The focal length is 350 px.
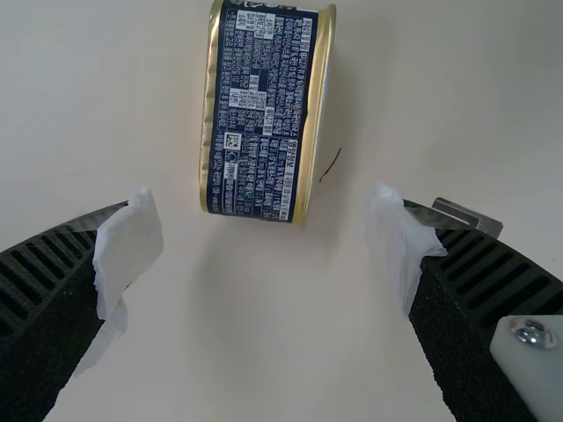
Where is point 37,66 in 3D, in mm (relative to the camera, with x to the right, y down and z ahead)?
(-131, -77, 183)

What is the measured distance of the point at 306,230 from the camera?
8.42 inches

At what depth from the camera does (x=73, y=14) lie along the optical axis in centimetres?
17.8

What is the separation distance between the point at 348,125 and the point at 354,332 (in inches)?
5.37

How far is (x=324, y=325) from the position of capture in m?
0.231

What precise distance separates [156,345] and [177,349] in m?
0.014

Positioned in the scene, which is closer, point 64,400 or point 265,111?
point 265,111

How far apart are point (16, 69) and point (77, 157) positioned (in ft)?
0.176

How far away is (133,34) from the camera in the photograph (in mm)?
182

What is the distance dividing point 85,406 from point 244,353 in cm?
11.6

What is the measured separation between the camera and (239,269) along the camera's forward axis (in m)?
0.217

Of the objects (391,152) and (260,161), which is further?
(391,152)

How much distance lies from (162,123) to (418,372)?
237 mm

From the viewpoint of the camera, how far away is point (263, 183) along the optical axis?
15.2cm

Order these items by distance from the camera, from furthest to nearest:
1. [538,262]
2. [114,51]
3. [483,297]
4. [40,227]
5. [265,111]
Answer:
[538,262], [40,227], [114,51], [265,111], [483,297]

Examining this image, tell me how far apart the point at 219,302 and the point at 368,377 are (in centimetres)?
11.8

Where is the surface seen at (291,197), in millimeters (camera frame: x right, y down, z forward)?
(4, -6, 154)

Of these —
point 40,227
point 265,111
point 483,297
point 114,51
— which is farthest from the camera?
point 40,227

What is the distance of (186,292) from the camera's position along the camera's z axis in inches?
8.63

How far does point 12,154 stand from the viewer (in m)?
0.193

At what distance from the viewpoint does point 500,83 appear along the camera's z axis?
199mm

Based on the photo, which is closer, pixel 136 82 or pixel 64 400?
pixel 136 82

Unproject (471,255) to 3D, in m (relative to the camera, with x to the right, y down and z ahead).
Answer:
(0.046, 0.011, 0.084)
